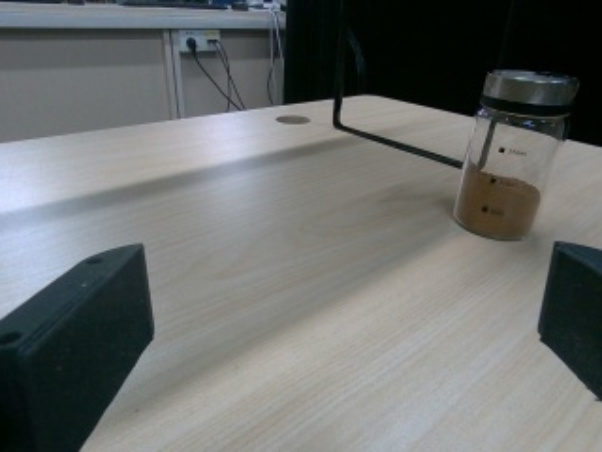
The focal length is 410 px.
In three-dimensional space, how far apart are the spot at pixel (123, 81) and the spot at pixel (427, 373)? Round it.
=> 65 inches.
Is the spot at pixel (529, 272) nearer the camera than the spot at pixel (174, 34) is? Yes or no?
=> Yes.
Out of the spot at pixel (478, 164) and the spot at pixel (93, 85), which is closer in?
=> The spot at pixel (478, 164).
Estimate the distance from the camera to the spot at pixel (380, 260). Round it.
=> 10 inches.
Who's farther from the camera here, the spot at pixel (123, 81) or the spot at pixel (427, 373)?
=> The spot at pixel (123, 81).
